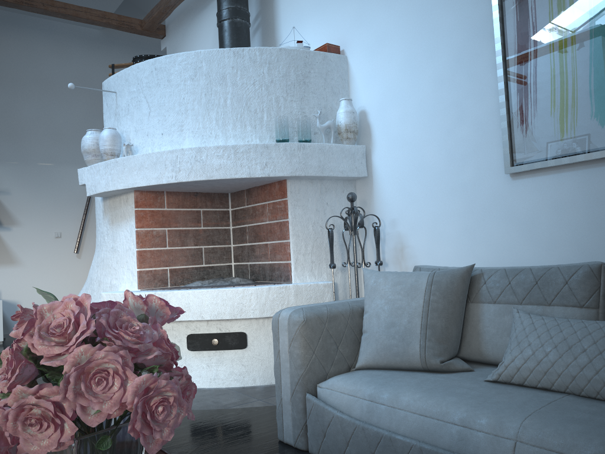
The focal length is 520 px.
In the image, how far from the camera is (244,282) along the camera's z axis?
3.77m

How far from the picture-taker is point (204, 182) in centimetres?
356

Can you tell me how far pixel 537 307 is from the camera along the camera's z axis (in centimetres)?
205

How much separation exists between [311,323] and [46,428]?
5.98 feet

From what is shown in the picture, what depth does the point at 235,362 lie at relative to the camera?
349 centimetres

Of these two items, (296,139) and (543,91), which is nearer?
(543,91)

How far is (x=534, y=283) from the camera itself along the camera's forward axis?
2.09 m

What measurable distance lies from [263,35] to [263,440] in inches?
144

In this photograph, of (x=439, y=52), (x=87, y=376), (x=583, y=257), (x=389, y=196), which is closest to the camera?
(x=87, y=376)

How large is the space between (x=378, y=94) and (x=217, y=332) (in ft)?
6.48

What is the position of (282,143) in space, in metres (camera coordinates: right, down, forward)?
(-0.14, -0.56, 3.48)

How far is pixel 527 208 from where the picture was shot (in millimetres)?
2788

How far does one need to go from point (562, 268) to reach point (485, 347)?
1.47 feet

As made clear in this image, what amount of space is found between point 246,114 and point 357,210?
103 cm

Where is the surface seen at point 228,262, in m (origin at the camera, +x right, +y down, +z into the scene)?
(-0.59, 0.28, 4.15)

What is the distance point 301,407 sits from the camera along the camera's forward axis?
2.27m

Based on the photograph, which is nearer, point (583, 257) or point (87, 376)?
point (87, 376)

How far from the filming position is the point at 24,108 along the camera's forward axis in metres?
6.92

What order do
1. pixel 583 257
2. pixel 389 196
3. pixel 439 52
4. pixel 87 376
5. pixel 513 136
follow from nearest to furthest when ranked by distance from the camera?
pixel 87 376 < pixel 583 257 < pixel 513 136 < pixel 439 52 < pixel 389 196

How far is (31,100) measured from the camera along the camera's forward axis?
6.98m

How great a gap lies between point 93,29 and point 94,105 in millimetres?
1107

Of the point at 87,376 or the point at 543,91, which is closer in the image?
the point at 87,376

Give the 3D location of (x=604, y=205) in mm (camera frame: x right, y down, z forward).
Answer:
(1429, -102, 2483)
